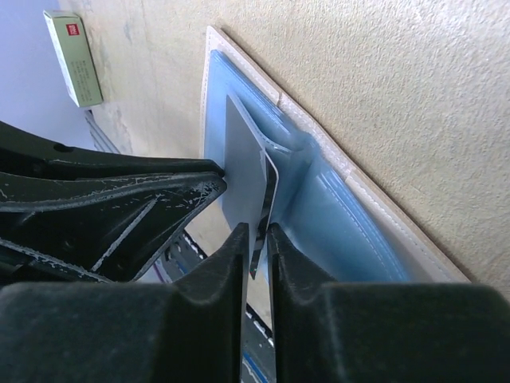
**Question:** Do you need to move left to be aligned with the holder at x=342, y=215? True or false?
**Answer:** False.

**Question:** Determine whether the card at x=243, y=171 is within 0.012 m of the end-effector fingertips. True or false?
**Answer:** False.

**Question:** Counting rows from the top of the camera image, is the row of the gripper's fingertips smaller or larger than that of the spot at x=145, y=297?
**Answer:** Smaller.

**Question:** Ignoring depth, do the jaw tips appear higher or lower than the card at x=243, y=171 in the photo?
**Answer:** Lower.

